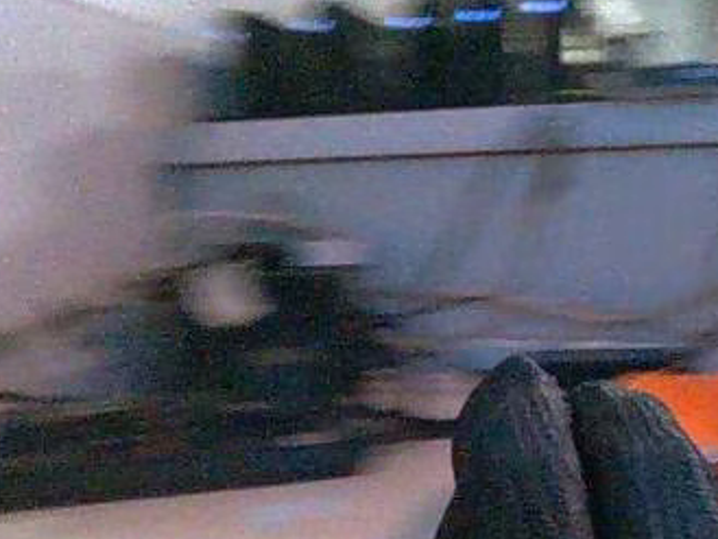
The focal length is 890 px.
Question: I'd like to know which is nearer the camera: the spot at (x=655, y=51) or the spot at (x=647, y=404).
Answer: The spot at (x=647, y=404) is closer to the camera.

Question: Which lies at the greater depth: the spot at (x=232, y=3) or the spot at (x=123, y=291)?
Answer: My answer is the spot at (x=232, y=3).

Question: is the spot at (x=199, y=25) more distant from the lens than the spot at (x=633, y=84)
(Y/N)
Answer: Y

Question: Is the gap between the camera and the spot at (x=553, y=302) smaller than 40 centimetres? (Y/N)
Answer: N

